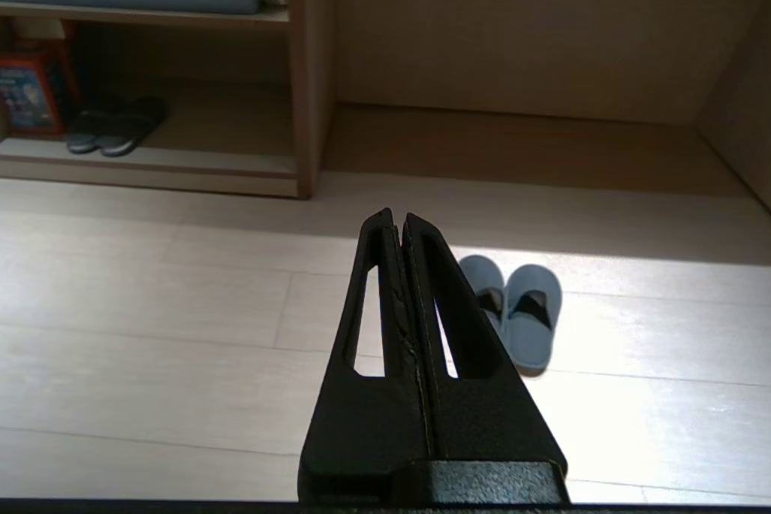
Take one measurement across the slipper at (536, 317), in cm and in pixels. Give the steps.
Real size ≈ 9.8 cm
Endpoints: (506, 316), (557, 319)
Apparent size = √((557 - 506)² + (319 - 316)²) = 51 px
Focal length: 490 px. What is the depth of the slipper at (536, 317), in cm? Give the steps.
Distance = focal length · real size / apparent size = 490 · 9.8 / 51 = 94.2 cm
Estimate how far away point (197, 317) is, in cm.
94.0
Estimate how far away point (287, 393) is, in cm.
82.9
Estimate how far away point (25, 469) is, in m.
0.715
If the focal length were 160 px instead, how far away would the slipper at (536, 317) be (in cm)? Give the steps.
Distance = focal length · real size / apparent size = 160 · 9.8 / 51 = 30.7 cm
